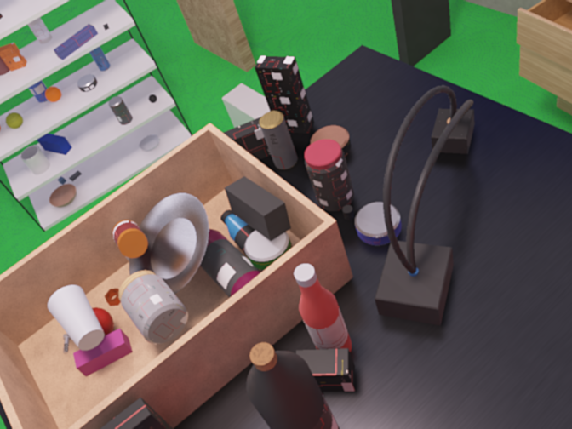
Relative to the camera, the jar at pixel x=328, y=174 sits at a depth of 117.5 cm.
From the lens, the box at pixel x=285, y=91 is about 134.7 cm away.
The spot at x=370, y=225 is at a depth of 117.5 cm.
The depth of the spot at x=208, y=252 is 117.8 cm.
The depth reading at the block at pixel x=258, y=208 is 110.6 cm.
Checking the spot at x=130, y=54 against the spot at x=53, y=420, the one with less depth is the spot at x=53, y=420.
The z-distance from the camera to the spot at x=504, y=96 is 260.9 cm.
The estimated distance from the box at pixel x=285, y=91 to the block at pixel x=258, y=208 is 35.6 cm.
